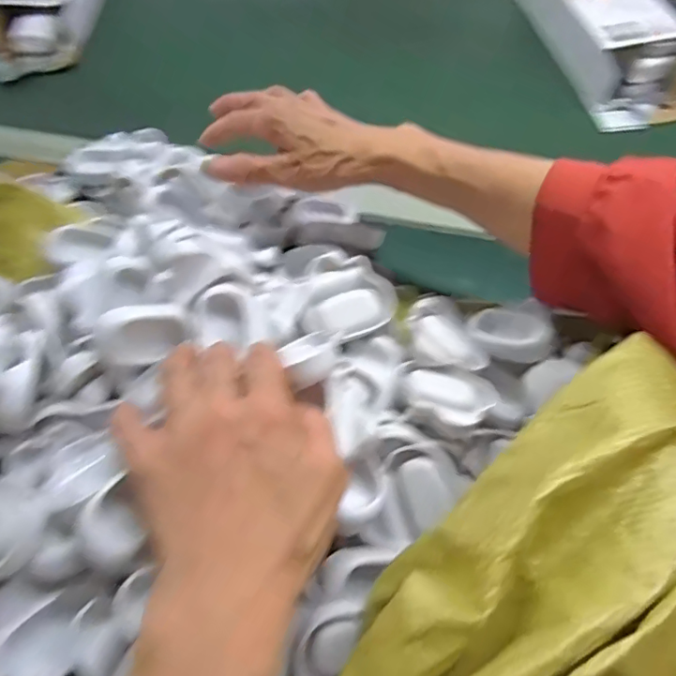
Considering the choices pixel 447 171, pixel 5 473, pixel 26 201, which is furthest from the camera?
pixel 26 201

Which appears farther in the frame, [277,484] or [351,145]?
[351,145]

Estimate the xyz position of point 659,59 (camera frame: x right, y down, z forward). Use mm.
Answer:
(341, -296, 570)

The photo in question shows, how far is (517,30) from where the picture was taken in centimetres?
64.7

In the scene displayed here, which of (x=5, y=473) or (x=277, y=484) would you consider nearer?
(x=277, y=484)

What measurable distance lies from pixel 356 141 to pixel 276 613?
290 millimetres

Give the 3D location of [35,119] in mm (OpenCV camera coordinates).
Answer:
(-424, -306, 733)

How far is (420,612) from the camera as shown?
0.200 m

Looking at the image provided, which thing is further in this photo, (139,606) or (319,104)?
(319,104)

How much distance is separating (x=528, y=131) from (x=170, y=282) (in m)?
0.511

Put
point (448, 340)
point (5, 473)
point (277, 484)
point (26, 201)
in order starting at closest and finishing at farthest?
point (277, 484) → point (5, 473) → point (448, 340) → point (26, 201)

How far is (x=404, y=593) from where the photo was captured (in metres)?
0.208

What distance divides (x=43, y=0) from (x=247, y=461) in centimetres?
65.8

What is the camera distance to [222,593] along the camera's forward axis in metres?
0.211

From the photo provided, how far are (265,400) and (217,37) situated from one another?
0.634 meters

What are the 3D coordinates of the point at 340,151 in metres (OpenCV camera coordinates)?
(0.002, -0.128, 0.364)

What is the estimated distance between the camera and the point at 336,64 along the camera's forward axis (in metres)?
0.683

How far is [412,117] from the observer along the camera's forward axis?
707 mm

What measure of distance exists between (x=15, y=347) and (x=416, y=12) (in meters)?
0.598

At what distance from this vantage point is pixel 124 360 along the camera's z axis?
0.329 metres

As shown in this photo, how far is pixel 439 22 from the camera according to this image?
2.109ft

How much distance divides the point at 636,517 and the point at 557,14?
0.592 metres

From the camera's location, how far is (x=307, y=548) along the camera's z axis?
0.785ft
